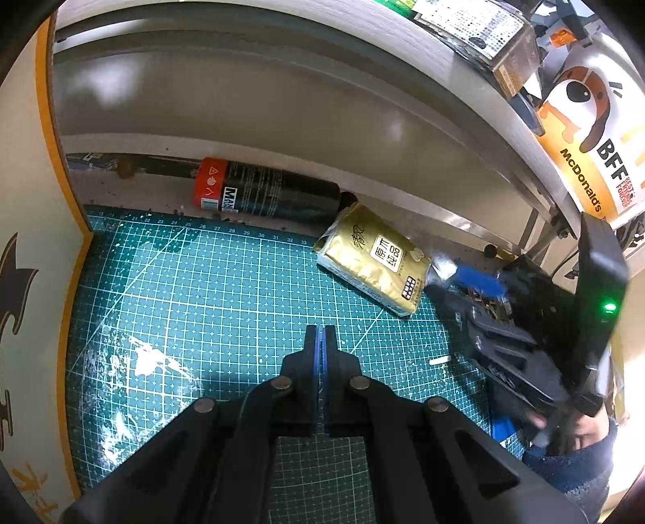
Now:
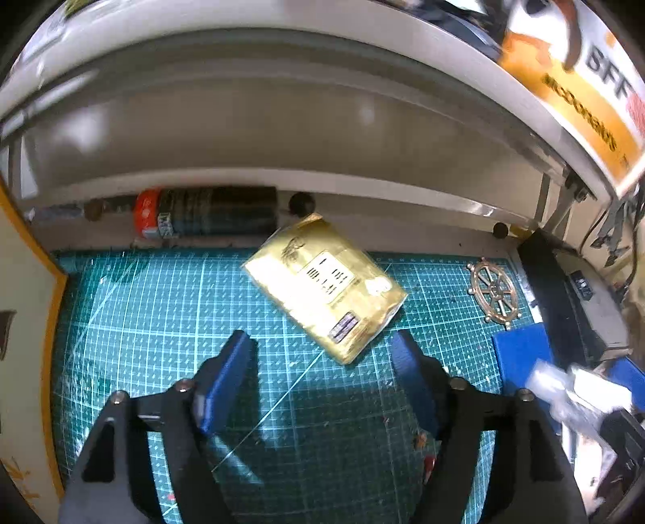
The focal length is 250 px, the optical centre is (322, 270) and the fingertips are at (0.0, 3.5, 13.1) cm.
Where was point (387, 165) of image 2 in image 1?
[398, 175]
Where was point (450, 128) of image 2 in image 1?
[460, 155]
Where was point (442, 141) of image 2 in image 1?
[449, 163]
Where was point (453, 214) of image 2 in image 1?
[454, 230]
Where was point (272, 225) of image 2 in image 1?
[328, 216]
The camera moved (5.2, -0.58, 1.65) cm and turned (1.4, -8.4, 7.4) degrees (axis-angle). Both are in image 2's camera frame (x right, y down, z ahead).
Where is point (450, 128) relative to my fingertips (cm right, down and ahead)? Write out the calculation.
In image 1: (460, 155)
Lens distortion: too large to triangulate
Depth by eye: about 17.8 cm
Right of the camera: about 11.7 cm
Down from the camera: about -12.9 cm
From the fingertips = (right, down, depth) - fingertips = (11.7, -12.9, 17.8) - (0.0, 3.5, 13.1) = (11.7, -16.4, 4.7) cm
Would closing now pinch that exact spot? no
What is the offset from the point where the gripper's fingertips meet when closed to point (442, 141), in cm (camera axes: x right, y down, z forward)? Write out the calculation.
In image 1: (449, 163)
Lens distortion: too large to triangulate
Depth by eye: about 19.0 cm
Right of the camera: about 11.2 cm
Down from the camera: about -12.0 cm
From the fingertips = (right, down, depth) - fingertips = (11.2, -12.0, 19.0) - (0.0, 3.5, 13.1) = (11.2, -15.5, 5.9) cm
Would closing now pinch that exact spot? no
